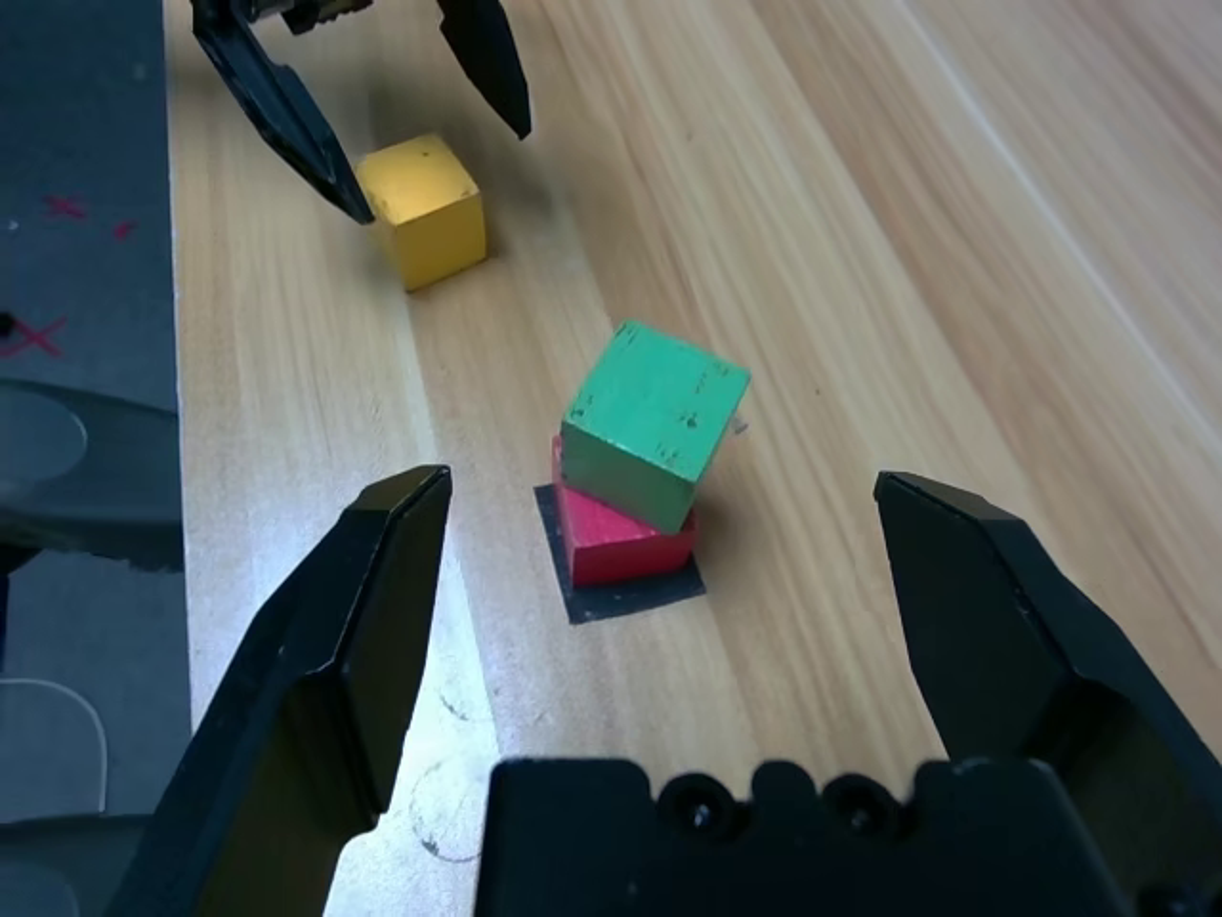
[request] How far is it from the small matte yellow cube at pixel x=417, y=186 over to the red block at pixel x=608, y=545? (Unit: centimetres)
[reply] 17.0 cm
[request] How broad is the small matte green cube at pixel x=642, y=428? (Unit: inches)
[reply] 1.6 in
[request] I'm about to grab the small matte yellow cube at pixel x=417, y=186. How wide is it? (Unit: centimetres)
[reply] 4.1 cm
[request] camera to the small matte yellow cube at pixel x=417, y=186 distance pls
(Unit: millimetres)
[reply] 302 mm
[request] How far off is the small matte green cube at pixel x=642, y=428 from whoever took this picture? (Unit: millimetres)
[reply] 207 mm
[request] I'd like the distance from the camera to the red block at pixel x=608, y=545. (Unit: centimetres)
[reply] 23.4 cm
